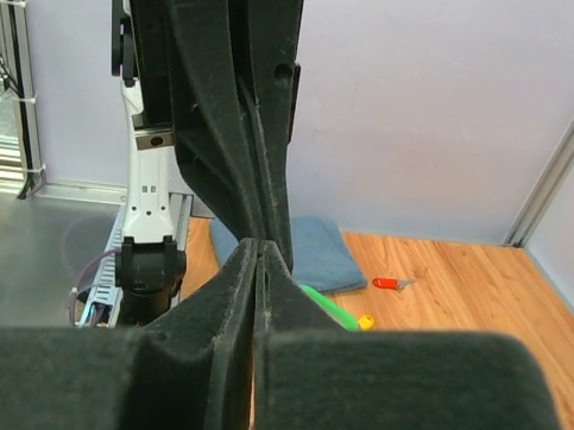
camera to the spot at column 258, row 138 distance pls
It's roughly 17.6 cm from the lens.
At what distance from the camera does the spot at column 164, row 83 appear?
Maybe 19.5 cm.
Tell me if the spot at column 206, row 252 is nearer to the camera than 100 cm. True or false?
true
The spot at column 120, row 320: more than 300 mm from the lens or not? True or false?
true
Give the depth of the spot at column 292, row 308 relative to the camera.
9.1 cm, roughly.
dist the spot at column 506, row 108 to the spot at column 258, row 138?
Roughly 83.4 cm.
